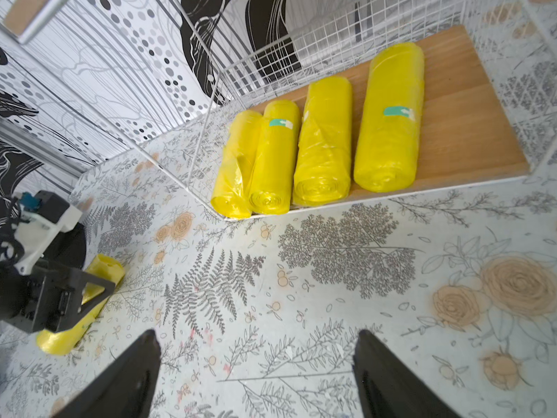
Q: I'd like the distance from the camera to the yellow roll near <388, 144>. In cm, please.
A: That's 19.6 centimetres.
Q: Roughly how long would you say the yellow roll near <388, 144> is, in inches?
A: My estimate is 5.7 inches.
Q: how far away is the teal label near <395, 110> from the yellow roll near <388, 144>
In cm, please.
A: roughly 3.1 centimetres
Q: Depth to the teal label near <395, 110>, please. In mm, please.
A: It's roughly 203 millimetres from the lens.
